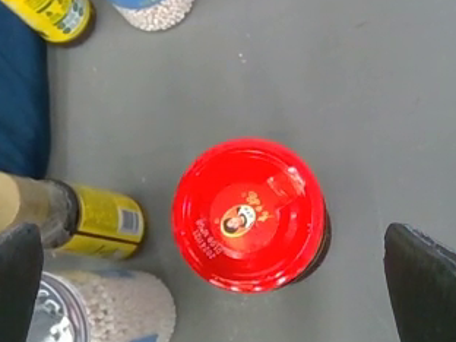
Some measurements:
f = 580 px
- Compared to 8 centimetres, is the red-top jar at (250, 222) wider?
= No.
- Report the point-to-point distance between the red-top jar at (250, 222) and the white-lidded jar at (101, 322). Report lengths in cm. Number only.
= 8.4
- what depth is the white-lidded jar at (101, 322) at
Report lengths in cm. Number only.
= 25.9
- How far away does the red-top jar at (250, 222) sit from the point where this was shot? Report lengths in cm. Number only.
= 24.1
